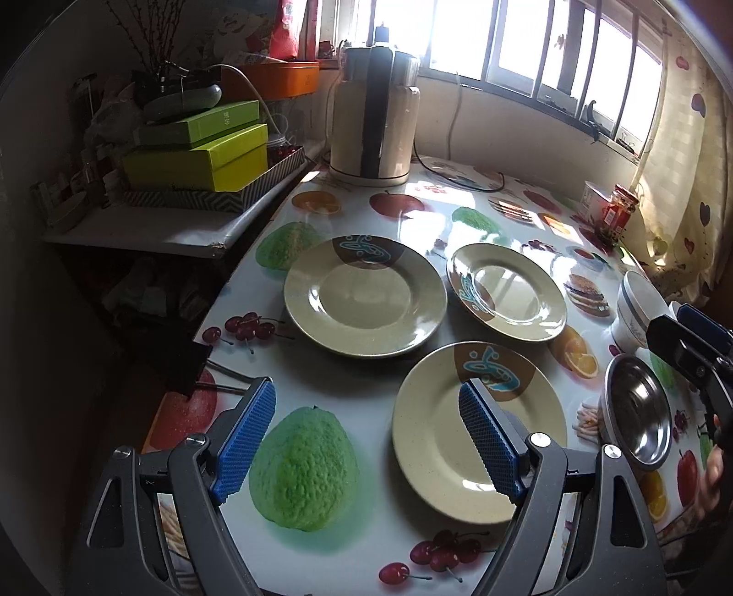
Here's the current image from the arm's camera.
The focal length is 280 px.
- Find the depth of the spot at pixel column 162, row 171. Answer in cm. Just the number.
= 33.8
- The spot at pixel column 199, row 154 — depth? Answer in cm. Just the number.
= 30.3
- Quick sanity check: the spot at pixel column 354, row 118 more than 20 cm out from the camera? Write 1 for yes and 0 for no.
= 1
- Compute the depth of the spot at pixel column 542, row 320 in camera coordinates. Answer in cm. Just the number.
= 25.4
